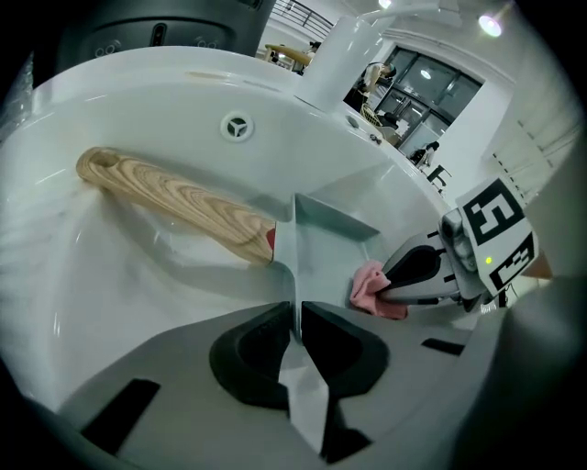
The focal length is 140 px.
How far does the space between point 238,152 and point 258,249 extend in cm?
9.1

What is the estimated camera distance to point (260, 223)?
0.10m

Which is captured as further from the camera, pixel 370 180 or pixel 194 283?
pixel 370 180

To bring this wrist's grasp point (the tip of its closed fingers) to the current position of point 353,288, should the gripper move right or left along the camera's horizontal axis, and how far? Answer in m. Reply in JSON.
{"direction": "right", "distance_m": 0.069}

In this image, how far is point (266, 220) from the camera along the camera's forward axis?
0.11m

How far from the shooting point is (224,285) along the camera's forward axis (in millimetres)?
124

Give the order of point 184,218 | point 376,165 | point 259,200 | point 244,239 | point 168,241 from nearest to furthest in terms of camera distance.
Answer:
point 184,218
point 244,239
point 168,241
point 259,200
point 376,165

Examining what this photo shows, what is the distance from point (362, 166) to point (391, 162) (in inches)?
3.30

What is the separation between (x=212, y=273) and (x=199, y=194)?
0.273 ft

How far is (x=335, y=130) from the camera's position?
0.14 meters

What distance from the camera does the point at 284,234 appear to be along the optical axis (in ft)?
0.40

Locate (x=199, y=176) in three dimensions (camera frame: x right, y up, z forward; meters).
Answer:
(-0.088, 0.053, 0.107)

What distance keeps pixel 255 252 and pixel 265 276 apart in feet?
0.22

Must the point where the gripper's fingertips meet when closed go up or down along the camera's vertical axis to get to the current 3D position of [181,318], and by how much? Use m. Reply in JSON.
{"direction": "down", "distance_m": 0.019}

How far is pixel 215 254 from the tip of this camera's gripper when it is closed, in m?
0.10

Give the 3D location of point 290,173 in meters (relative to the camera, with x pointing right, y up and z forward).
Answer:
(-0.006, 0.073, 0.159)

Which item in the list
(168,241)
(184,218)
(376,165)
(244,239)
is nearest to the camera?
(184,218)

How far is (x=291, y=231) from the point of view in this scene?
0.13 metres

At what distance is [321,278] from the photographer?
16.6 centimetres

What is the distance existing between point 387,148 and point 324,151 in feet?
0.73

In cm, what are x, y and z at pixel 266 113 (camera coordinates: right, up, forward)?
(-2.4, 10.4, 9.5)

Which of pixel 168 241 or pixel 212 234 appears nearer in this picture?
pixel 212 234

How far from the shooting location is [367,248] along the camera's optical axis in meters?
0.25

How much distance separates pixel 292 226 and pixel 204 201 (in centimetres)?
8.1

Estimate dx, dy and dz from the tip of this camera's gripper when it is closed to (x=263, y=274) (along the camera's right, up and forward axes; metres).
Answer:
(-0.043, 0.009, 0.039)

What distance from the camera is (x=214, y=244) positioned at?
0.14 meters

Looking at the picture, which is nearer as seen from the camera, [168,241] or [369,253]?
[168,241]
